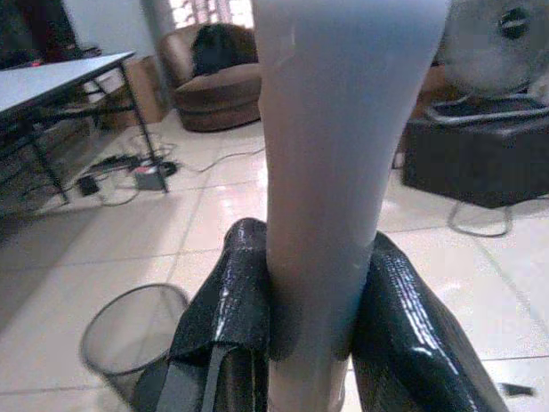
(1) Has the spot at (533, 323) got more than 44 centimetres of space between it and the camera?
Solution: yes
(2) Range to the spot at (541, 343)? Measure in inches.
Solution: 32.6 inches.
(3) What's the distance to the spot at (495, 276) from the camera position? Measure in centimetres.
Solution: It's about 99.3 centimetres away.
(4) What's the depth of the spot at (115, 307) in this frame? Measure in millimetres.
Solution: It's 794 millimetres away.
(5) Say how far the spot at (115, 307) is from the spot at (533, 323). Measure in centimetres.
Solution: About 97.8 centimetres apart.
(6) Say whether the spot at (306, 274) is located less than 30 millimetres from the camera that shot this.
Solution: no
